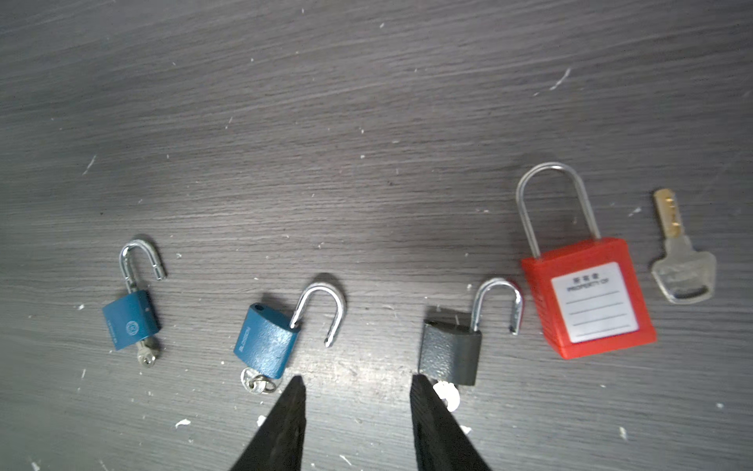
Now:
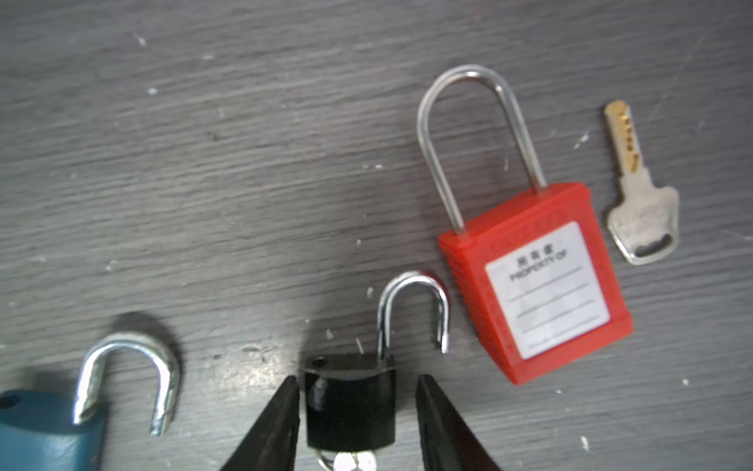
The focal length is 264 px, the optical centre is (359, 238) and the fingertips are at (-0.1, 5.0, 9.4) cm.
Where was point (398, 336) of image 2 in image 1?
[485, 319]
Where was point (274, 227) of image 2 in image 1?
[415, 238]
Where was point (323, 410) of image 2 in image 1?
[432, 351]
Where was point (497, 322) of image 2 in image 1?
[555, 315]
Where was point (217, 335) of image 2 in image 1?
[370, 295]
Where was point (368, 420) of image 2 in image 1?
[459, 363]
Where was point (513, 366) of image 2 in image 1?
[563, 346]
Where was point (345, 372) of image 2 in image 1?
[449, 331]
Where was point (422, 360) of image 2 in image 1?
[499, 339]
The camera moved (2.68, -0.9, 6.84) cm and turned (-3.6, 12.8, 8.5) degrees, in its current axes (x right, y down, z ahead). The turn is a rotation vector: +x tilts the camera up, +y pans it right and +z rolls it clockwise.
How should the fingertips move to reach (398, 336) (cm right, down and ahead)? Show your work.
Same point in image 1: (485, 319)
Lens distortion: small
With the camera's turn undone = (485, 319) rotated by (3.6, -12.8, -8.5) degrees = (426, 282)
Disparity in y = 282 − 336 = -54 px
Pixels from centre = 282 − 238 = 44 px
Depth = (focal length × move down − pixels from centre × move ahead) ÷ disparity = (264 × (-0.9) − 44 × 6.84) ÷ (-54) = (-237.6 − 300.96) ÷ (-54) = -538.56 ÷ (-54) = 10.0 cm
Right of the camera ≈ 1.5 cm
Down from the camera ≈ 3.5 cm
Offset = (right, down, depth) − fingertips = (1.5, 3.5, 10.0) − (-0.1, 5.0, 9.4) = (1.6, -1.5, 0.6) cm
Between the fingers? maybe
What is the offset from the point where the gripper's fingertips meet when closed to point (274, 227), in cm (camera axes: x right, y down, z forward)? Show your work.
Same point in image 1: (415, 238)
Lens distortion: small
With the camera's turn undone = (415, 238) rotated by (3.6, -12.8, -8.5) degrees = (354, 218)
Disparity in x = 354 − 274 = 80 px
Pixels from centre = 354 − 359 = -5 px
Depth = (focal length × move right − pixels from centre × move ahead) ÷ disparity = (264 × 2.68 − (-5) × 6.84) ÷ 80 = (707.52 − (-34.2)) ÷ 80 = 741.72 ÷ 80 = 9.3 cm
Right of the camera = (x − centre x) × depth ÷ focal length = (274 − 359) × 9.3 ÷ 264 = -3.0 cm
Down from the camera = (y − centre y) × depth ÷ focal length = (227 − 238) × 9.3 ÷ 264 = -0.4 cm
Offset = (right, down, depth) − fingertips = (-3.0, -0.4, 9.3) − (-0.1, 5.0, 9.4) = (-2.9, -5.4, -0.1) cm
Between the fingers? no
